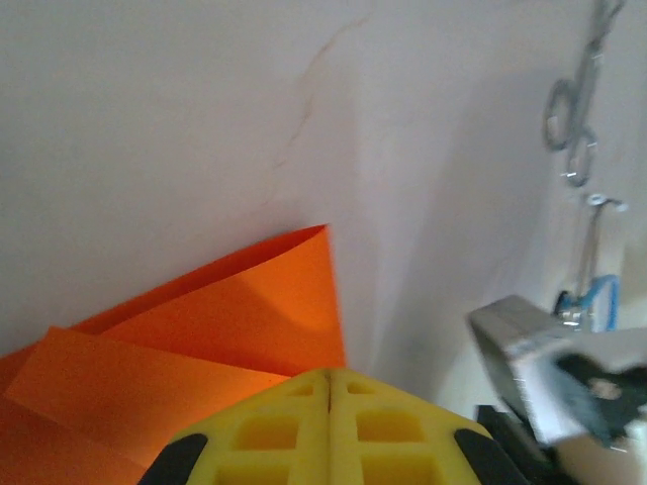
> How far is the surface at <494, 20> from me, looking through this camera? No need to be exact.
It's roughly 0.20 m from the lens.
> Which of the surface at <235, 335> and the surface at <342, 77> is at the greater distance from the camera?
The surface at <342, 77> is more distant.
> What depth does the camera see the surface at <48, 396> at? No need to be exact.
Its depth is about 0.07 m.
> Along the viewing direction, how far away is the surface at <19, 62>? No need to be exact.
That's 0.07 m.
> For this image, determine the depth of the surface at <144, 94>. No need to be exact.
Roughly 0.09 m from the viewpoint.
